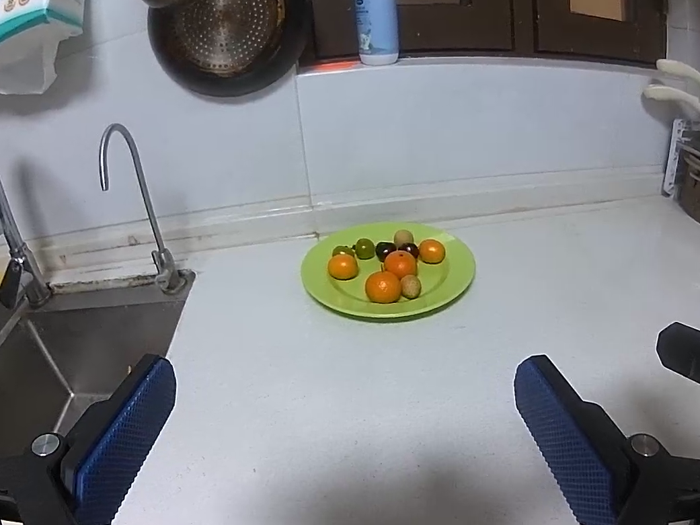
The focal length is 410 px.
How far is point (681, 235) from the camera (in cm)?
52.8
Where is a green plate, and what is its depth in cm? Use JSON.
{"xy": [451, 286], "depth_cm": 46.3}
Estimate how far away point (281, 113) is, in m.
0.564
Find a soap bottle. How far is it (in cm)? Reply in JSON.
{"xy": [374, 9], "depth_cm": 50.8}
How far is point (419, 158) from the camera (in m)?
0.614
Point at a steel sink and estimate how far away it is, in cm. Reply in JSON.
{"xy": [13, 376], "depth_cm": 46.5}
